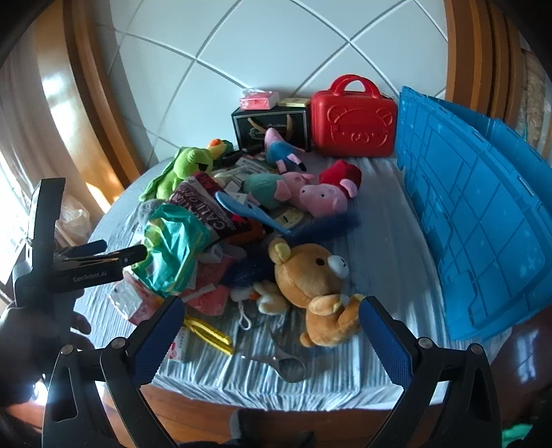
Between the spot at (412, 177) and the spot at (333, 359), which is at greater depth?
the spot at (412, 177)
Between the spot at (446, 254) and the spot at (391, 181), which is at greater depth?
the spot at (391, 181)
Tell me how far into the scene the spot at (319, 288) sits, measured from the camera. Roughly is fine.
29 centimeters
